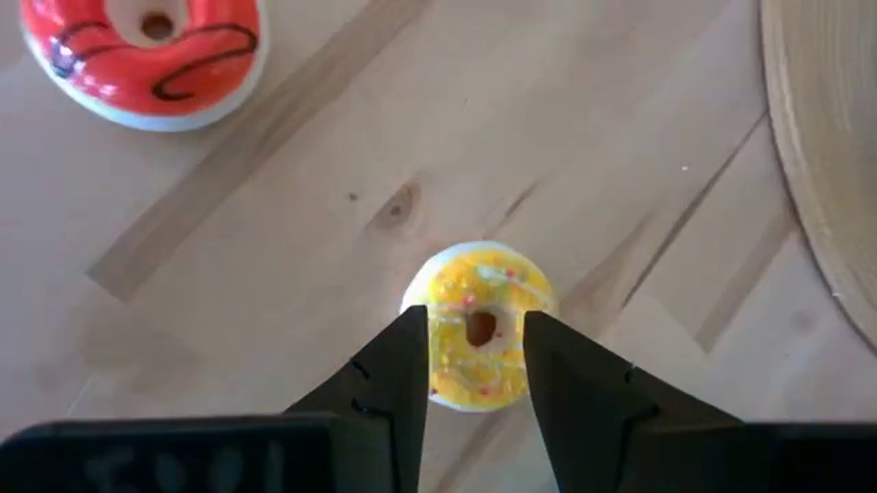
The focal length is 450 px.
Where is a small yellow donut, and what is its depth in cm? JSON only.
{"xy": [477, 336], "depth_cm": 13.9}
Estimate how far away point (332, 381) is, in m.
0.067
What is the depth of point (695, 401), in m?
0.064
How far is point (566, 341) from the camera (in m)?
0.087
